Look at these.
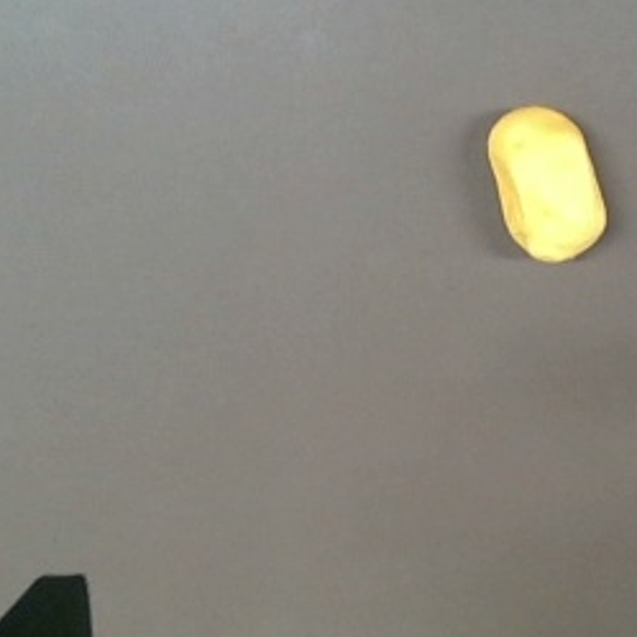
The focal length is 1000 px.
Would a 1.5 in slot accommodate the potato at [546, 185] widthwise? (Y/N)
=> N
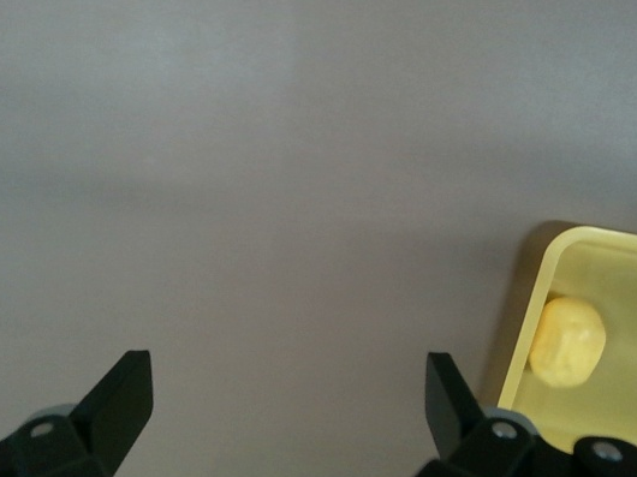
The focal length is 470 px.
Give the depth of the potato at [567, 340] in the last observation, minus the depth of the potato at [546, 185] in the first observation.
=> -4.5 in
